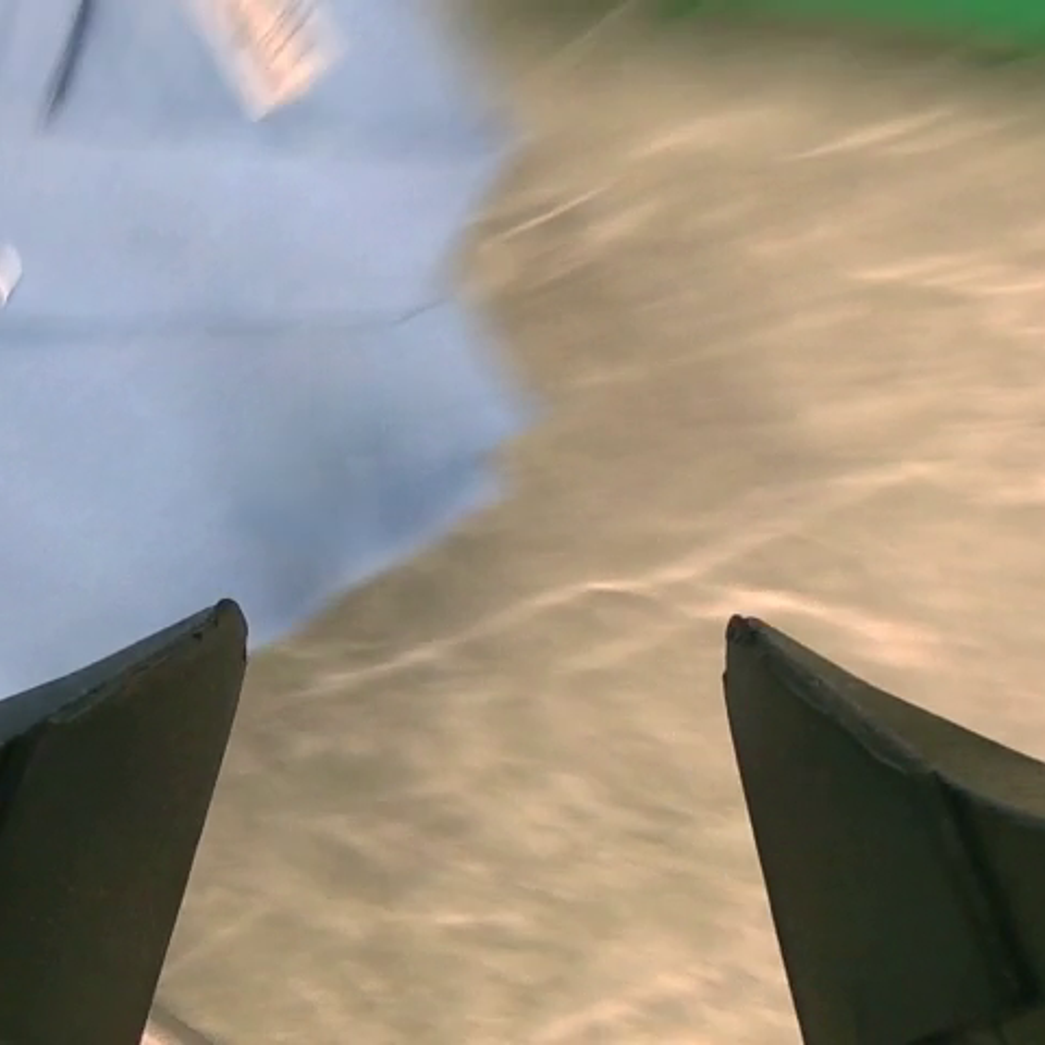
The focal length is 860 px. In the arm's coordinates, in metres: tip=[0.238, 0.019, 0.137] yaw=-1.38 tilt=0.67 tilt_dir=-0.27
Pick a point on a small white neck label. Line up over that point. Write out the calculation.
Small white neck label: pixel (273, 44)
Where the gripper would land: (370, 481)
Gap right in the picture ≈ -0.021 m
Gap up in the picture ≈ 0.114 m
Picture right, in the arm's axes = (cos(yaw), sin(yaw)) = (cos(-1.38), sin(-1.38)) = (0.190, -0.982)
Picture up, in the arm's axes = (-sin(yaw), cos(yaw)) = (0.982, 0.190)
Move = gap right × picture right + gap up × picture up = -0.021 × (0.190, -0.982) + 0.114 × (0.982, 0.190) = (0.108, 0.042) m
Target = tip + move = (0.238, 0.019) + (0.108, 0.042) = (0.346, 0.061) m
Distance to move = √(0.108² + 0.042²) = 0.116 m
Lined up to begin with (within 0.02 m)? 0.116 ≥ 0.02, so no
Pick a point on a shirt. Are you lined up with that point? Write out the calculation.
Shirt: pixel (157, 369)
Where the gripper would land: (370, 481)
Gap right in the picture ≈ -0.054 m
Gap up in the picture ≈ 0.035 m
Picture right, in the arm's axes = (cos(yaw), sin(yaw)) = (cos(-1.38), sin(-1.38)) = (0.190, -0.982)
Picture up, in the arm's axes = (-sin(yaw), cos(yaw)) = (0.982, 0.190)
Move = gap right × picture right + gap up × picture up = -0.054 × (0.190, -0.982) + 0.035 × (0.982, 0.190) = (0.024, 0.060) m
Target = tip + move = (0.238, 0.019) + (0.024, 0.060) = (0.262, 0.079) m
Distance to move = √(0.024² + 0.060²) = 0.065 m
Lined up (within 0.02 m)? 0.065 ≥ 0.02, so no
